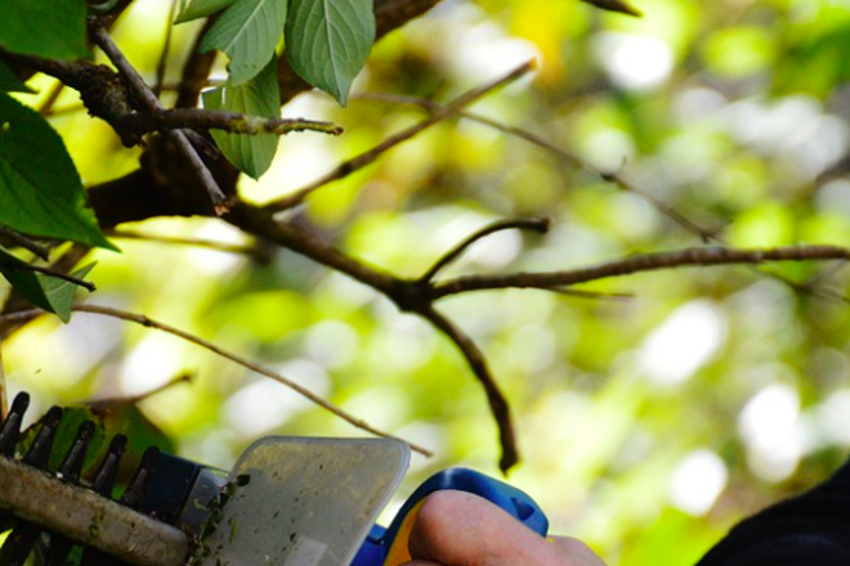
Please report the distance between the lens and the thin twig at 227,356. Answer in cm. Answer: Approximately 111.1 centimetres.
